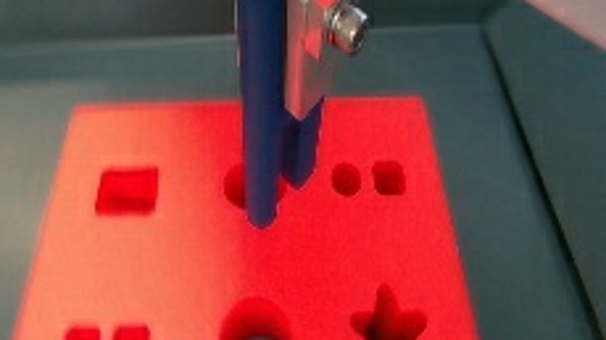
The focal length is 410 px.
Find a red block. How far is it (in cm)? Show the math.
Pixel: (359, 283)
Edge pixels: (27, 295), (467, 295)
Apparent span = 467 - 27 = 440 px
Physical span ≈ 22.8 cm
Distance from the camera = focal length · physical span / apparent span = 410 · 22.8 / 440 = 21.2 cm
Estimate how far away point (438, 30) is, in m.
0.36
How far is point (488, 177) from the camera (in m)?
0.30
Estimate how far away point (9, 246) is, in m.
0.28
